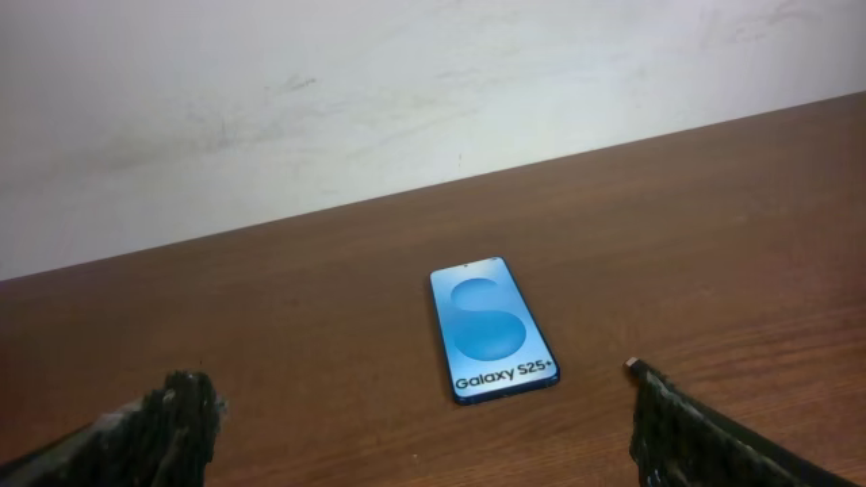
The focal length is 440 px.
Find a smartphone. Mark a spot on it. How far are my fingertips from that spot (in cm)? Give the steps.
Where the fingertips would meet: pixel (429, 399), depth ~ 9.5 cm
Smartphone: pixel (494, 329), depth ~ 34.5 cm
Ahead = object depth - fingertip depth = 34.5 - 9.5 = 25.0 cm
Right of the fingertips ~ 4.9 cm
Down from the fingertips ~ 3.3 cm
Total distance = sqrt(ahead**2 + right**2 + down**2) = sqrt(25.0**2 + 4.9**2 + 3.3**2) = 25.7 cm
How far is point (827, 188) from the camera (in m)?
0.45
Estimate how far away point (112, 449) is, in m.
0.07
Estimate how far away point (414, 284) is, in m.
0.43
